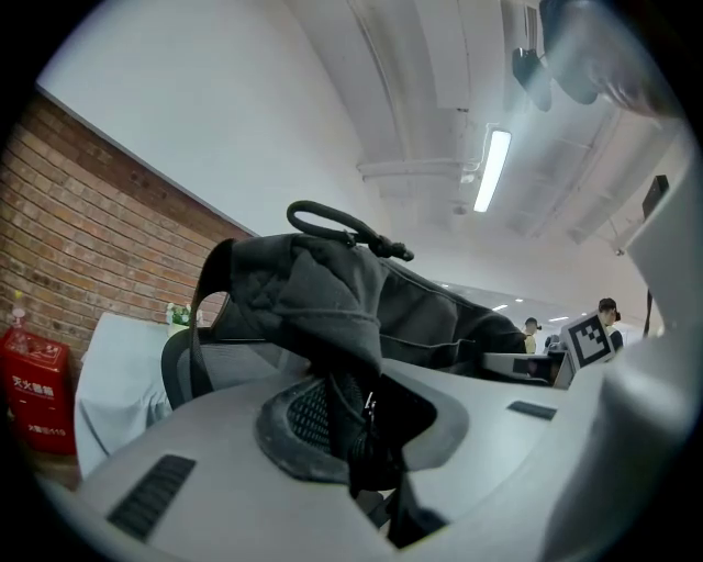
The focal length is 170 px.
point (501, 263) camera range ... 2.3m
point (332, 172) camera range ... 1.3m
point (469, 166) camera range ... 1.2m
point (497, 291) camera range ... 2.4m
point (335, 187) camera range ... 1.4m
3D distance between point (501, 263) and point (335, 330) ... 3.5m
